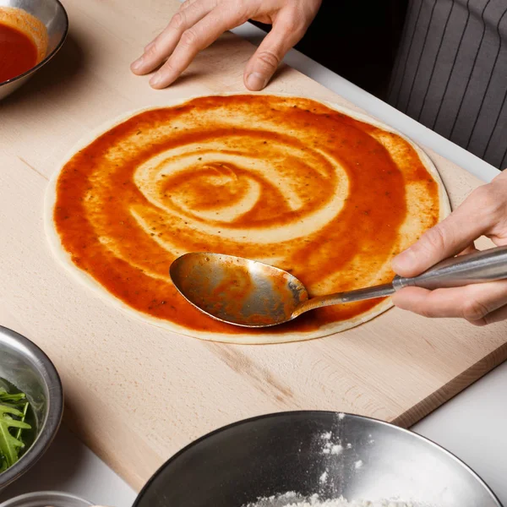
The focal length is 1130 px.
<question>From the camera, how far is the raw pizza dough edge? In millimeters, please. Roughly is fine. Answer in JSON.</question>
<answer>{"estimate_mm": 781}</answer>
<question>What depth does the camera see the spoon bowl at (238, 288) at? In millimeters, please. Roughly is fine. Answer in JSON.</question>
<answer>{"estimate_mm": 809}</answer>
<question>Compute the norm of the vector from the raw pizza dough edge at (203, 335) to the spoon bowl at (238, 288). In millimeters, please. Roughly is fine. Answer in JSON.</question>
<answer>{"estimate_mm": 48}</answer>
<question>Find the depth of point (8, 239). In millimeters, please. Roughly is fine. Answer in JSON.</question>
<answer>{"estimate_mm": 843}</answer>
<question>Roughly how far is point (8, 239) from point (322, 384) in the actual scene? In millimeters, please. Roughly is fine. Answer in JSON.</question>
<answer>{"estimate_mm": 263}</answer>
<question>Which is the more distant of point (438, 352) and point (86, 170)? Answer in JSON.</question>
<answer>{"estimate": "point (86, 170)"}</answer>
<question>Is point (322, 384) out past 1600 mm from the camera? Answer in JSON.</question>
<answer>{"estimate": false}</answer>
